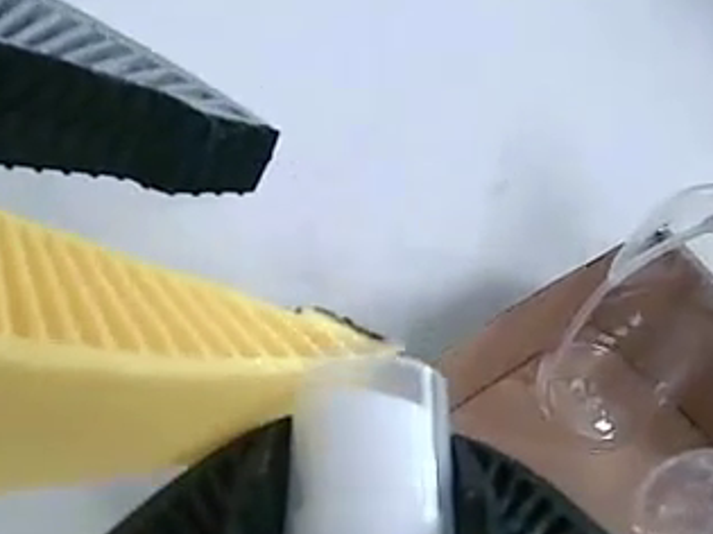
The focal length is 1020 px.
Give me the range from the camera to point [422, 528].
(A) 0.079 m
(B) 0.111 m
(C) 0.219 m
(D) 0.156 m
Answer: B
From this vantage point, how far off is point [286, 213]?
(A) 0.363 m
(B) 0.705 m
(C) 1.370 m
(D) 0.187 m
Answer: A
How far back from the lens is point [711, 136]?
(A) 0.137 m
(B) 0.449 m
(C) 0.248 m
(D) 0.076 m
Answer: B
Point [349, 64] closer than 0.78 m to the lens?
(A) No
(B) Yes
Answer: B
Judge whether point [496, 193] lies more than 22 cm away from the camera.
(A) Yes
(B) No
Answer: A
